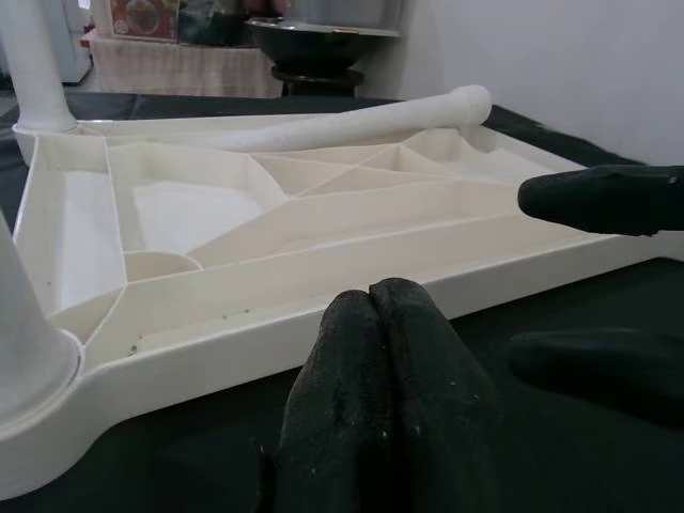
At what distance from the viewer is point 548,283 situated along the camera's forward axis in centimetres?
29.1

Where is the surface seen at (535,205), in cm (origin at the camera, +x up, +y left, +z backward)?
(1.8, -7.0, -16.0)

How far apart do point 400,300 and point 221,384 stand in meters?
0.138

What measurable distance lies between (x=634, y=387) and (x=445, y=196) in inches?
10.55

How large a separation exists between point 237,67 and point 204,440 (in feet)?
3.966

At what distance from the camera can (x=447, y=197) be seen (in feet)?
1.220

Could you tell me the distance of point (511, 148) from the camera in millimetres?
535

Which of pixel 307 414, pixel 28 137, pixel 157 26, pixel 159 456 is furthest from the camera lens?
pixel 157 26

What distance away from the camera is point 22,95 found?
0.426 metres

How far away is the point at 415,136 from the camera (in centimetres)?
51.5

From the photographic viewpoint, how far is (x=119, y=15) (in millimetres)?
1178

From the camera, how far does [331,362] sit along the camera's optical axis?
69mm

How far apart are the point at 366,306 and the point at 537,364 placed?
7.6 cm

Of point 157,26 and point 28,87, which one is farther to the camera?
point 157,26

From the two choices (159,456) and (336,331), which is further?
(159,456)

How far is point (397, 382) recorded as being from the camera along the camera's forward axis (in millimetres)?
67

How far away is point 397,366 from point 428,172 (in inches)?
15.58

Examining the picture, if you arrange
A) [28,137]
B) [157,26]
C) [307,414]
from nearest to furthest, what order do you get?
[307,414]
[28,137]
[157,26]

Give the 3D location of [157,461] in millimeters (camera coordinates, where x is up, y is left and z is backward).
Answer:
(-82, 75, -170)

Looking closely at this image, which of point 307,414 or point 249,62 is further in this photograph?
point 249,62

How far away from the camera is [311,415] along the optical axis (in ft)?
0.202

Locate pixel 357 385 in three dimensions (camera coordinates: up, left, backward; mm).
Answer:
(-19, -2, -64)
